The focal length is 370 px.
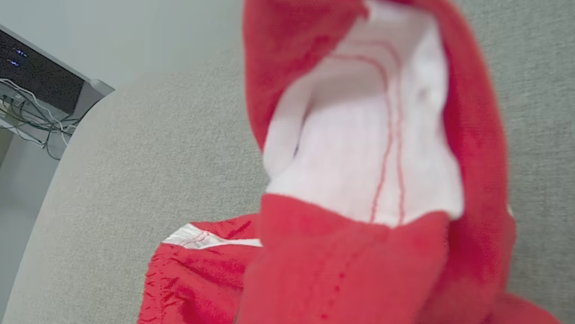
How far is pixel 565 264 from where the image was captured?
147 millimetres

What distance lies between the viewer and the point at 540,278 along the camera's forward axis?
0.494 feet

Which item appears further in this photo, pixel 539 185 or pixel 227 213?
pixel 227 213

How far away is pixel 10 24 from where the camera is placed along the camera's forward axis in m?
0.811

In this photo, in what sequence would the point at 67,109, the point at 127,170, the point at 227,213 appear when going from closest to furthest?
the point at 227,213, the point at 127,170, the point at 67,109

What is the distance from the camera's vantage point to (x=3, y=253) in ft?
5.421

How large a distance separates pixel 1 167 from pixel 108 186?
2.138 m

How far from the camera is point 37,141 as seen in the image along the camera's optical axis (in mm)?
1566

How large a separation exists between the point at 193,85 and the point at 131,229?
0.504 feet

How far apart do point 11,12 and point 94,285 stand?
726 mm

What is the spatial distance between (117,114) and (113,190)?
0.131 meters

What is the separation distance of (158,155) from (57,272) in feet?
0.626

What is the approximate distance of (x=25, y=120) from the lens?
4.959ft

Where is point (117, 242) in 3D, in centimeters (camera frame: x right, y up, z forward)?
(-15.9, -7.5, 33.5)

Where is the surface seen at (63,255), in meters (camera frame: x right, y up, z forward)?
(-0.256, -0.105, 0.402)

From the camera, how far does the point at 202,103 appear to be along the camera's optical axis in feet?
1.159

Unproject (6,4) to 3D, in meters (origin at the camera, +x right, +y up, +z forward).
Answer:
(-0.562, 0.312, 0.773)

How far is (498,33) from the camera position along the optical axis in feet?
0.721

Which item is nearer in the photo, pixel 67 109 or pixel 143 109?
pixel 143 109

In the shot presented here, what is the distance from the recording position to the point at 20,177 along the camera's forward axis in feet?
6.137

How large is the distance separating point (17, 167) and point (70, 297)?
1.991 meters

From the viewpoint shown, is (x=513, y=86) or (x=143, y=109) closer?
(x=513, y=86)

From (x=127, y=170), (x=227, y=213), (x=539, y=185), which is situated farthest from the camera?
(x=127, y=170)
